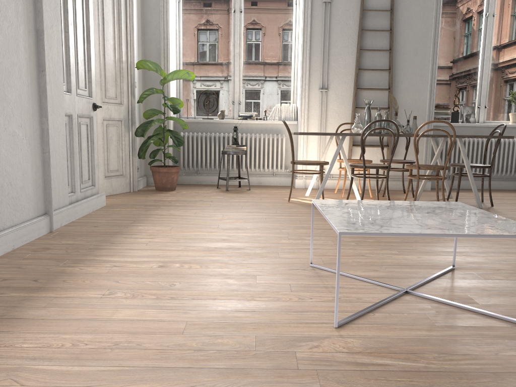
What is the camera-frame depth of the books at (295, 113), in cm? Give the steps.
Edge pixels: (295, 103), (296, 120)
Physical size parallel to the image plane ≈ 25.0 cm
Size in pixels = √((296 - 295)² + (120 - 103)²) = 17 px
Focal length ≈ 450 px
Distance from the camera = focal length · physical size / size in pixels = 450 · 25.0 / 17 = 661.8 cm
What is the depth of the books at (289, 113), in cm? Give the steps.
Edge pixels: (289, 104), (289, 120)
Physical size parallel to the image plane ≈ 24.0 cm
Size in pixels = 120 - 104 = 16 px
Distance from the camera = focal length · physical size / size in pixels = 450 · 24.0 / 16 = 675.0 cm
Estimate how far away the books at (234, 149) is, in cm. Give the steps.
Edge pixels: (224, 149), (246, 148)
Physical size parallel to the image plane ≈ 30.7 cm
Size in pixels = √((246 - 224)² + (149 - 148)²) = 22 px
Distance from the camera = focal length · physical size / size in pixels = 450 · 30.7 / 22 = 628.0 cm
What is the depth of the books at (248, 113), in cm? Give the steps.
Edge pixels: (238, 113), (257, 113)
Physical size parallel to the image plane ≈ 27.7 cm
Size in pixels = 257 - 238 = 19 px
Distance from the camera = focal length · physical size / size in pixels = 450 · 27.7 / 19 = 656.1 cm
